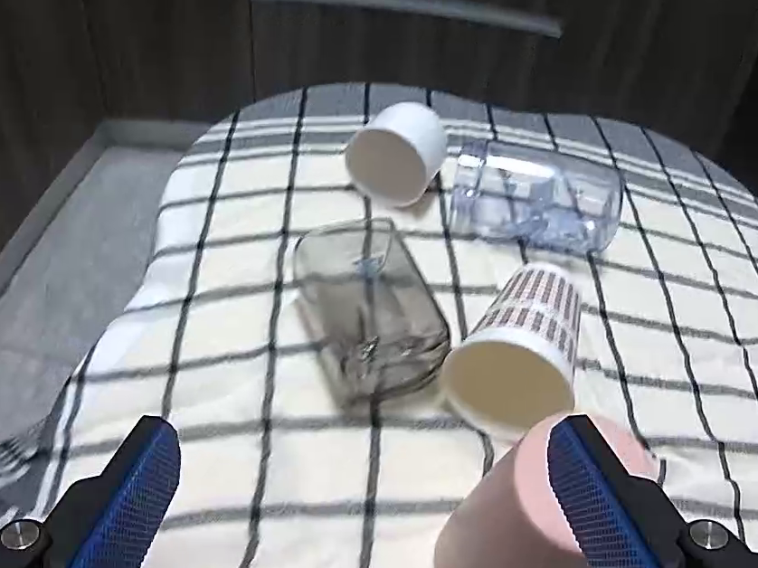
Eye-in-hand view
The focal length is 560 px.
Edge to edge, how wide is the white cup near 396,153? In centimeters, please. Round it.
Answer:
6 cm or so.
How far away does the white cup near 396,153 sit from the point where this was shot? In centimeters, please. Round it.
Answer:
The white cup near 396,153 sits about 40 cm away.
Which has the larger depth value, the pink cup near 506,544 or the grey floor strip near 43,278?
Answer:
The grey floor strip is deeper.
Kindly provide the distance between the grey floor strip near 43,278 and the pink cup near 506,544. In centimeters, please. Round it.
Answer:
Looks like 107 cm.
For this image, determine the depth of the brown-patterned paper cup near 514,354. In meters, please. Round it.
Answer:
It's 0.27 m away.
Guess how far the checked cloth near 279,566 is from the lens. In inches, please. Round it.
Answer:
It's roughly 10 in from the lens.
